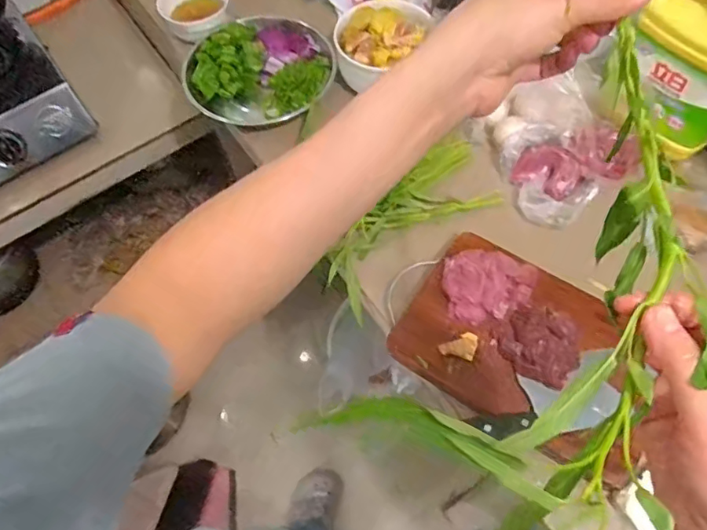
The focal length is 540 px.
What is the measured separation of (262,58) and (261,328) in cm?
76.8

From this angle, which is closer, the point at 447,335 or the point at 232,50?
the point at 447,335

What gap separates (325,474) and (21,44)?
3.620 ft

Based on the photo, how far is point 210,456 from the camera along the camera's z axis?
1413 millimetres

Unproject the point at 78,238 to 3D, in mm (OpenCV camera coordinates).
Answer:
(-645, -62, 1275)

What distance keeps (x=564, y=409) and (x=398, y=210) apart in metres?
0.461

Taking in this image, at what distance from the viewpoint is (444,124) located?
30.5 cm

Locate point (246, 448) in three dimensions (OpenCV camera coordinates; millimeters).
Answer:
(-286, 491, 1428)

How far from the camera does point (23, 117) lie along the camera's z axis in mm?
945

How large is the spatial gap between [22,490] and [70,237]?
1183 millimetres

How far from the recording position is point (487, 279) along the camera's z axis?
1.946ft

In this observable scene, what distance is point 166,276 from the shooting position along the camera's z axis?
315mm

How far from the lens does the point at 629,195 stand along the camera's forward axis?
275 mm

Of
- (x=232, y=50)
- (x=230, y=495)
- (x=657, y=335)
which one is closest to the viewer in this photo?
(x=657, y=335)

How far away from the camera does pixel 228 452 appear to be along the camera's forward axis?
142.4 cm

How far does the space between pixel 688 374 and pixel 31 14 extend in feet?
4.308

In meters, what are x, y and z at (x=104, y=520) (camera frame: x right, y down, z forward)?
(-0.121, 0.124, 0.260)

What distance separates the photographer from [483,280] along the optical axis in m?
0.593

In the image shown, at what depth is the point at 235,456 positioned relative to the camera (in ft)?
4.660

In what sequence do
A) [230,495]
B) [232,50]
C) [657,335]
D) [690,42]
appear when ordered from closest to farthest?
[657,335] → [690,42] → [232,50] → [230,495]

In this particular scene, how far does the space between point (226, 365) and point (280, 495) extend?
376 mm

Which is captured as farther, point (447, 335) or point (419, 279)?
point (419, 279)

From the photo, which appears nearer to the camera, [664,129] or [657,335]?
[657,335]
